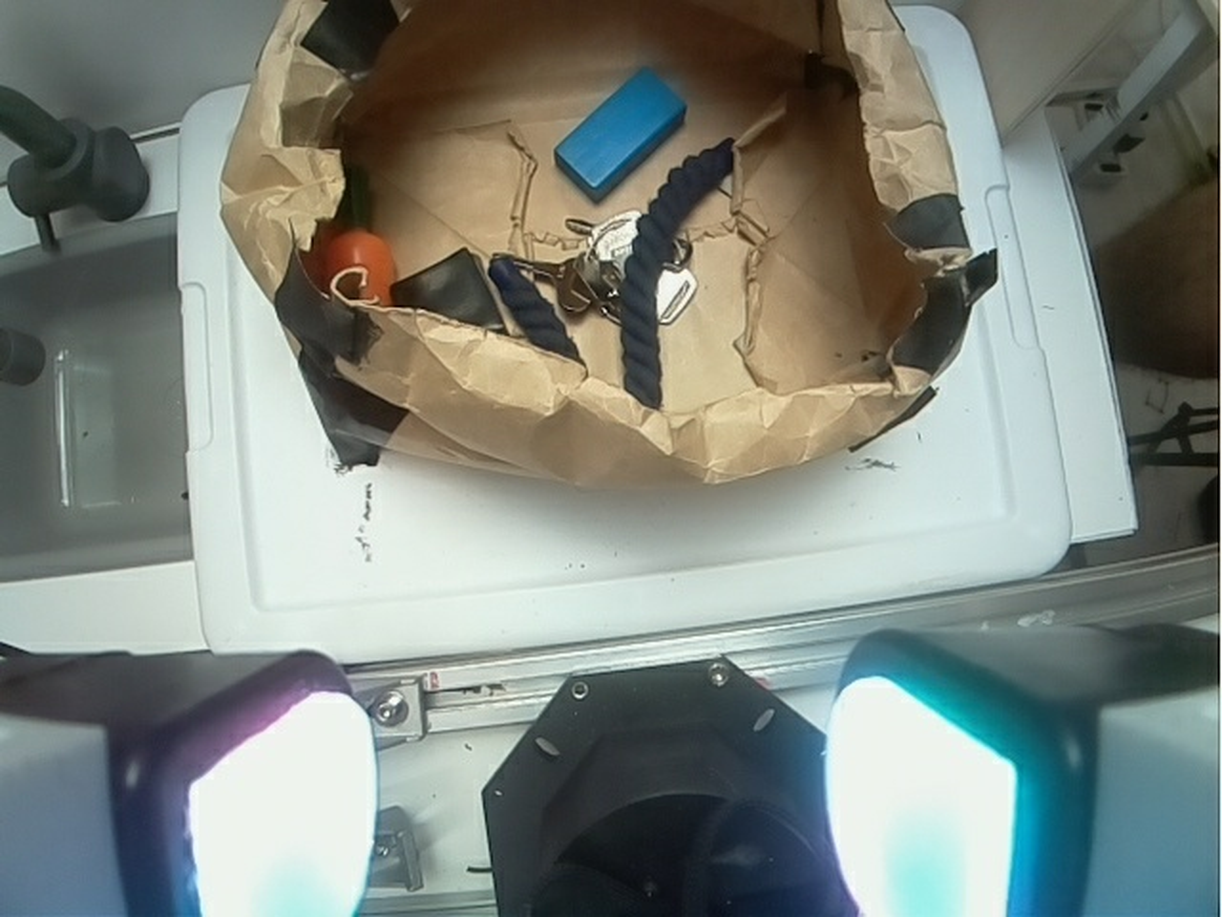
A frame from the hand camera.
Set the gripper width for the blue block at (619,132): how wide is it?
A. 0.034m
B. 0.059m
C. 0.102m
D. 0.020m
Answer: A.
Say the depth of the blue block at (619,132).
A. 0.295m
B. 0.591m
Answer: A.
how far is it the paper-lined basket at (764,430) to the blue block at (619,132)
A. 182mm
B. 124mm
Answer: A.
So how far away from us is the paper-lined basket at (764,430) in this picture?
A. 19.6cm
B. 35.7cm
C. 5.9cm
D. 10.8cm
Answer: A.
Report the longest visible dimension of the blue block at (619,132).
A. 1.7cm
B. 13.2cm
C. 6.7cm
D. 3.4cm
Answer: C.
